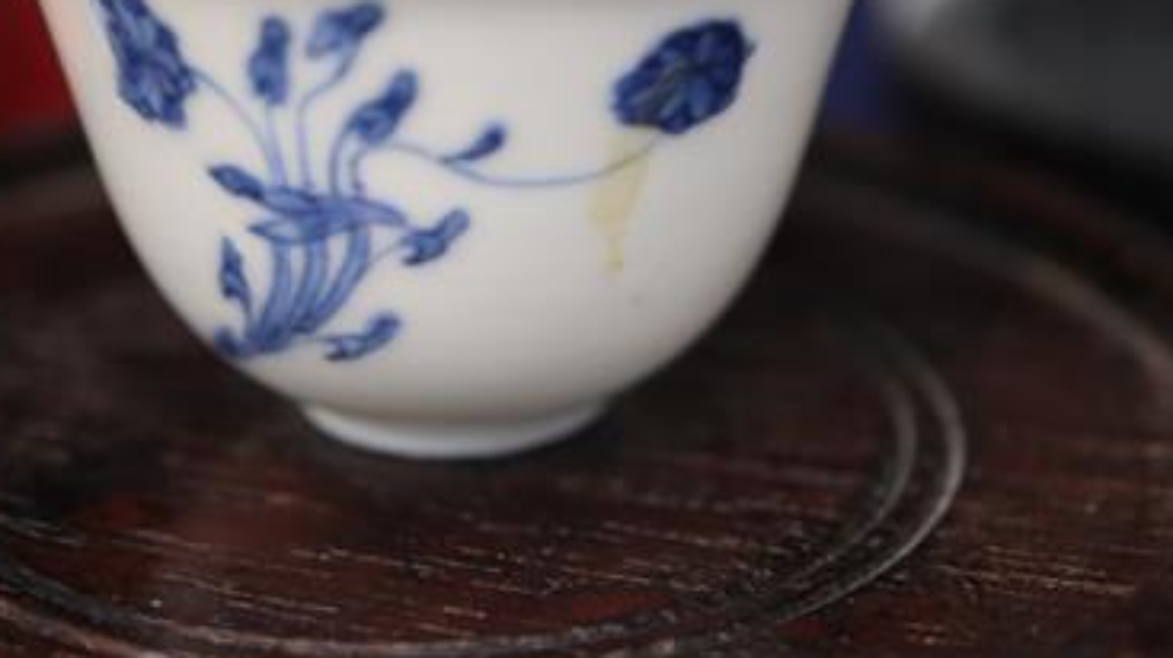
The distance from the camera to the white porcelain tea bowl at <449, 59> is 248 mm.
